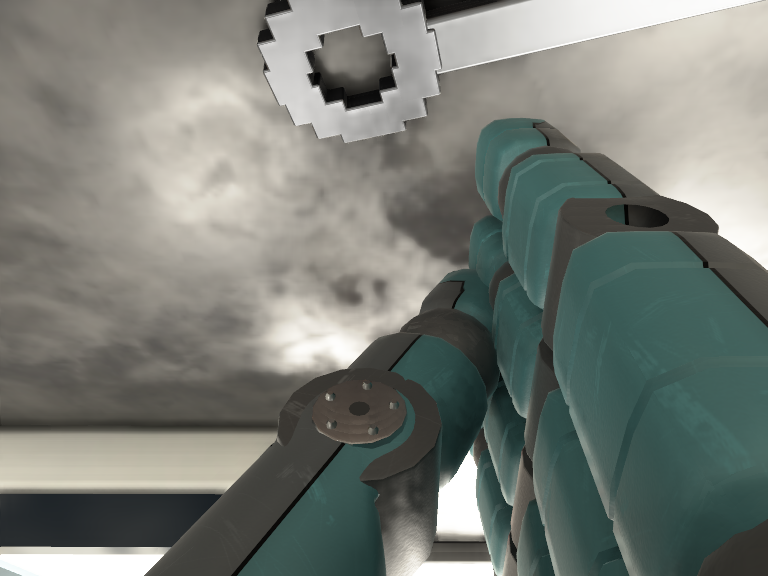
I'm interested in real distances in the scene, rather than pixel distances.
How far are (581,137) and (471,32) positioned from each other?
0.245 feet

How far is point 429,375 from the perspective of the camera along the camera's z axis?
0.405 ft

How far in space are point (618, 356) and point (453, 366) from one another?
0.203 ft

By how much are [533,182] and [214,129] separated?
169 mm

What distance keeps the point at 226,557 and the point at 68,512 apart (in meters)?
0.432

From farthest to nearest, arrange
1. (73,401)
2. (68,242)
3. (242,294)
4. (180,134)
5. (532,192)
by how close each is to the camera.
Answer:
(73,401) > (242,294) > (68,242) > (180,134) > (532,192)

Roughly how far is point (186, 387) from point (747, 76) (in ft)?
1.273

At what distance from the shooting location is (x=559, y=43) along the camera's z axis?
7.97 inches

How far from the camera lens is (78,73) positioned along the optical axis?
221mm

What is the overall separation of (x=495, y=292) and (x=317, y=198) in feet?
0.478

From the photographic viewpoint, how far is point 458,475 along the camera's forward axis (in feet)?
1.492

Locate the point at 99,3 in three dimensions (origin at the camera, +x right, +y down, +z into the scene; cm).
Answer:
(-9.8, -9.8, 19.9)

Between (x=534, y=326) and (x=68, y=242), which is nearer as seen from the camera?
(x=534, y=326)

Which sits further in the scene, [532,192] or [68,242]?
[68,242]

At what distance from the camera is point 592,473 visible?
0.255 feet

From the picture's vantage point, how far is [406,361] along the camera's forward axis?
12.6 centimetres

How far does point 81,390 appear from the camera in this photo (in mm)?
435

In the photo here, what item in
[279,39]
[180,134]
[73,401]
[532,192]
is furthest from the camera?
[73,401]

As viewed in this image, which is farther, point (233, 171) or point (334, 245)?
point (334, 245)

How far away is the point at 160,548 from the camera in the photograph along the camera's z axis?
425 millimetres

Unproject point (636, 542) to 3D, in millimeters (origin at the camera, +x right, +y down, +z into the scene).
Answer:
(27, 27, 61)

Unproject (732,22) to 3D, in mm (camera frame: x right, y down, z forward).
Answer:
(123, -94, 205)

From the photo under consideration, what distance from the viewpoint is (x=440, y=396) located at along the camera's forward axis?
121mm
